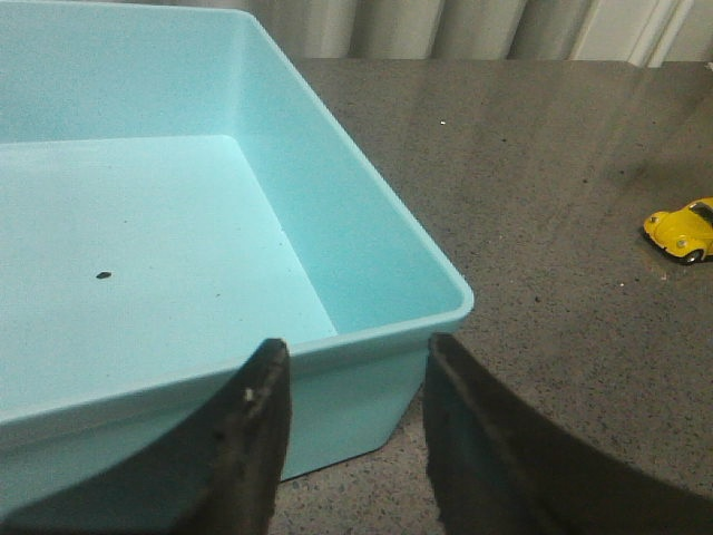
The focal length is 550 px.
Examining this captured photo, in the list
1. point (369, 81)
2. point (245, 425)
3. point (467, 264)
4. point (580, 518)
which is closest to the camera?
point (580, 518)

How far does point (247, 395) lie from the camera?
3.37 inches

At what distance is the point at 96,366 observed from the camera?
269 mm

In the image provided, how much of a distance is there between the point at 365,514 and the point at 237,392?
0.19 metres

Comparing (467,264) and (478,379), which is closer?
(478,379)

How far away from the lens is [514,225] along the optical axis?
0.46 metres

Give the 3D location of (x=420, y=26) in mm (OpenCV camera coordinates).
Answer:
(78, -269, 679)

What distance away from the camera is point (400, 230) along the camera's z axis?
9.46 inches

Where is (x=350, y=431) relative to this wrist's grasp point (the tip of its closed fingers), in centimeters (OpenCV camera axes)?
(-0.3, 4.8, 12.4)

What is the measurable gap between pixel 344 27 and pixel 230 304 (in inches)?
17.87

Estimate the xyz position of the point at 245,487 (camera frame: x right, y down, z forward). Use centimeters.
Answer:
(-1.3, 2.9, 6.6)

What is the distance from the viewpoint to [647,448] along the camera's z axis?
1.009 ft

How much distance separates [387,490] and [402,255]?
0.365 ft

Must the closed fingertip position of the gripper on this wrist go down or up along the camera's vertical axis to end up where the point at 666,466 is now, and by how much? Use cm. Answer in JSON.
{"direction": "down", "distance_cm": 8.7}

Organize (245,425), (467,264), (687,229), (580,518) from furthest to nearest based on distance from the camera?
(687,229)
(467,264)
(245,425)
(580,518)

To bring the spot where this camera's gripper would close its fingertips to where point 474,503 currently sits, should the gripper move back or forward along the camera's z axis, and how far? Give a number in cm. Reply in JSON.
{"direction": "back", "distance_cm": 4.3}

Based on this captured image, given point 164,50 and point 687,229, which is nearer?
point 164,50

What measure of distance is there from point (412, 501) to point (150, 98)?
0.34 meters

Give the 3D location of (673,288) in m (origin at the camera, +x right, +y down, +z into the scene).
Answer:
(0.249, 0.034, 0.436)

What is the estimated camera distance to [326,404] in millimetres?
213

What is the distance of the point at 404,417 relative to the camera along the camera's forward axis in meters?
0.29

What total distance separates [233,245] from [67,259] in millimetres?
94

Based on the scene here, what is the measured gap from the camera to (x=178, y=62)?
0.42 m

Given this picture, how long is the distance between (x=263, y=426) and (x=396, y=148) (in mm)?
453

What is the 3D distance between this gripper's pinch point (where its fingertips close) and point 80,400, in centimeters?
8.0

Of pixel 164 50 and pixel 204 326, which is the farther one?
pixel 164 50

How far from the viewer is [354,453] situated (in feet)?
0.85
